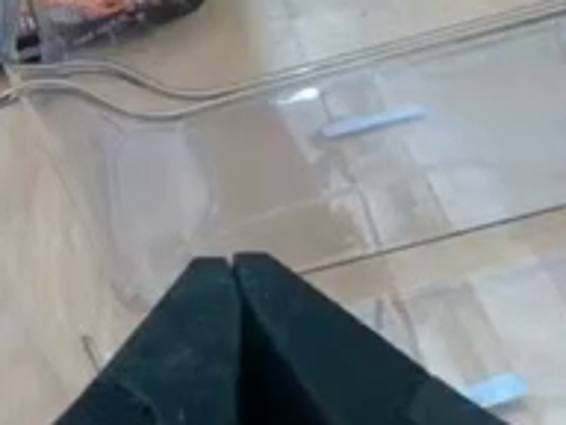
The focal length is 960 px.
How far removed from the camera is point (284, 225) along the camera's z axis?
0.382 meters

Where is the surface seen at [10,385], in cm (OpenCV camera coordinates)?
(-9.6, 6.1, 33.1)

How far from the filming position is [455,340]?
0.317m

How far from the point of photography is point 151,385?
7.3 cm

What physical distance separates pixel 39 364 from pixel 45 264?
0.204 feet

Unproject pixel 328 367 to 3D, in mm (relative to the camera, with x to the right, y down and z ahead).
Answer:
(3, 12, 79)

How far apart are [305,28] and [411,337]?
25.3 centimetres

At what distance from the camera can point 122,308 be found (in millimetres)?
358

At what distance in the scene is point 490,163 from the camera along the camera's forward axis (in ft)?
1.272

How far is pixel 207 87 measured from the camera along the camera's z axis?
491mm

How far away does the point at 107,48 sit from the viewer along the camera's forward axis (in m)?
0.549

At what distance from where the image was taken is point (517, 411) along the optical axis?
0.289 m

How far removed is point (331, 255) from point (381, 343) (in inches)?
10.94

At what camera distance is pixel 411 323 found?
0.325 m

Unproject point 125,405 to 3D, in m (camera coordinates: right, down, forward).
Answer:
(-0.012, 0.014, 0.070)
